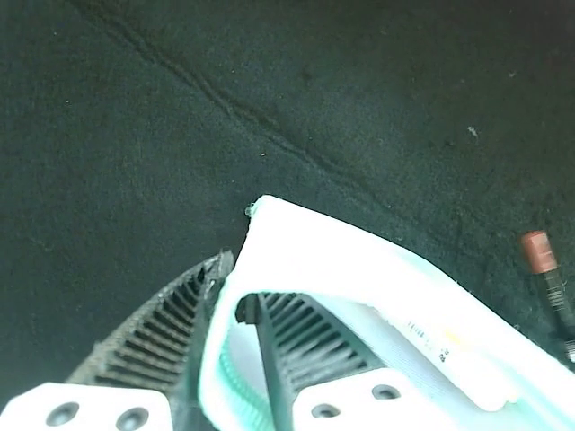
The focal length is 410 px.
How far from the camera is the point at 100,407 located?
7.3 cm

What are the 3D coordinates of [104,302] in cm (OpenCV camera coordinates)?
(-11.0, 5.9, 26.2)

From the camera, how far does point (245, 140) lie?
0.882ft

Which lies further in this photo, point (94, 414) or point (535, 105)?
point (535, 105)

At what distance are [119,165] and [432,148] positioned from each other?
204mm

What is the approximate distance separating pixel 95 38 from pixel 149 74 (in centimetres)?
4.7

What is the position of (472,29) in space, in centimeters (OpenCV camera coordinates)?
(12.5, -11.7, 26.4)

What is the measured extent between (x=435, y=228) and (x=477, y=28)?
133 mm

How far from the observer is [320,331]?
9.9 cm

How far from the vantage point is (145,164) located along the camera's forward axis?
0.889 ft

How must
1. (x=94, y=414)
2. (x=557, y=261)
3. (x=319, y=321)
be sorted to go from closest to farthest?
1. (x=94, y=414)
2. (x=319, y=321)
3. (x=557, y=261)

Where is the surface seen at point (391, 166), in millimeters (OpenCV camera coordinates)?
(72, -28, 260)

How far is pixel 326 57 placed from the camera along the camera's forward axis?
271 mm

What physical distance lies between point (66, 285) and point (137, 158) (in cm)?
9.3

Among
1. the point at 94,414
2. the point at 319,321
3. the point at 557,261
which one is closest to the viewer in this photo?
the point at 94,414

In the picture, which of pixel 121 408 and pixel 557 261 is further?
pixel 557 261

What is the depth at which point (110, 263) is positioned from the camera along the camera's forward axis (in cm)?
26.5

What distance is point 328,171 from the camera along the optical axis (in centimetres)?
26.3

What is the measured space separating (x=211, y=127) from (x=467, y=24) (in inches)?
7.03

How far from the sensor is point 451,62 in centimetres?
26.3

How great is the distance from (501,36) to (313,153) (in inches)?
5.57

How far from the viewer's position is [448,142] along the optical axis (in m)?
0.258

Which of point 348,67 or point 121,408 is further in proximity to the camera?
point 348,67
